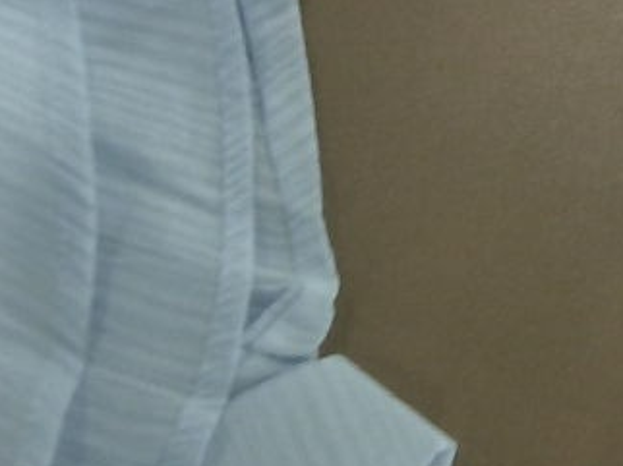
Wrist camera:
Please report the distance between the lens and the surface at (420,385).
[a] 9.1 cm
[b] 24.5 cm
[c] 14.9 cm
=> b
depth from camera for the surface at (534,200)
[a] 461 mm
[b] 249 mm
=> b
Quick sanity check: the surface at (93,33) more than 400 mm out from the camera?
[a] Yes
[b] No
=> b
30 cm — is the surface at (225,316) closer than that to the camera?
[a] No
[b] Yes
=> b
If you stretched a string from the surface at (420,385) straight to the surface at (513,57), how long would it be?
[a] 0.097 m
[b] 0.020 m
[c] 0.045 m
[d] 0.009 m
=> a
